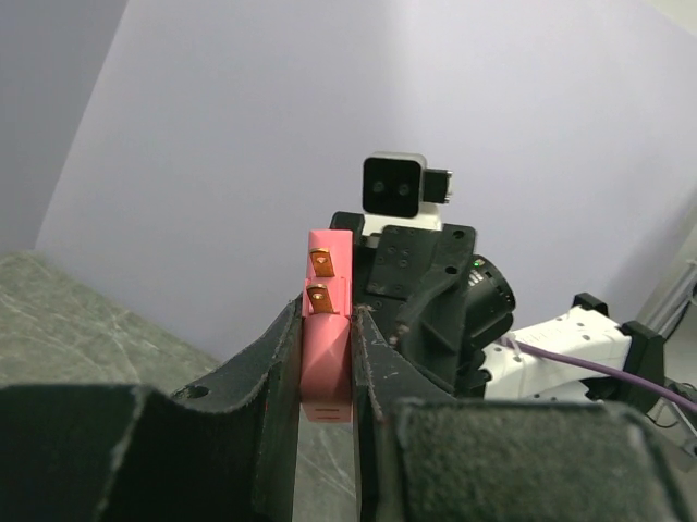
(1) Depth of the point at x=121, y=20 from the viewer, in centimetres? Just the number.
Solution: 69.7
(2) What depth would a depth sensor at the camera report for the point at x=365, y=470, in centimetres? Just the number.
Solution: 5.6
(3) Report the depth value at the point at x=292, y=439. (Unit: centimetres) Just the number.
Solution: 10.1
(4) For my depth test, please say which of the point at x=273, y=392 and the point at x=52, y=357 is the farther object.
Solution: point at x=52, y=357
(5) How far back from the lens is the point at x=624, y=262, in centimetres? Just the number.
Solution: 70.9
